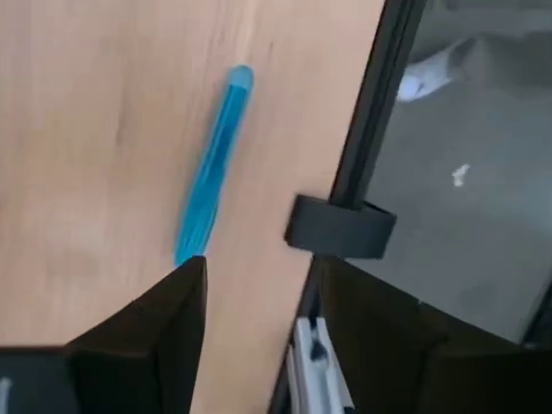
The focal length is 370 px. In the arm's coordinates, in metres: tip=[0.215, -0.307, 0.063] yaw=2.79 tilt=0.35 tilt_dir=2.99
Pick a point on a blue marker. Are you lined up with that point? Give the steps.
Blue marker: at (201, 207)
Spot straight below the gripper: (207, 216)
Gap right in the picture ~ -0.003 m
Gap up in the picture ~ 0.004 m
Picture right, in the arm's axes = (cos(yaw), sin(yaw)) = (cos(2.79), sin(2.79)) = (-0.939, 0.344)
Picture up, in the arm's axes = (-sin(yaw), cos(yaw)) = (-0.344, -0.939)
Move = gap right * picture right + gap up * picture up = -0.003 * (-0.939, 0.344) + 0.004 * (-0.344, -0.939) = (0.001, -0.005) m
Goal = tip + move = (0.215, -0.307) + (0.001, -0.005) = (0.216, -0.312) m
Distance to move = sqrt(0.001**2 + (-0.005)**2) = 0.005 m
Lined up (within 0.02 m)? 0.005 < 0.02, so yes
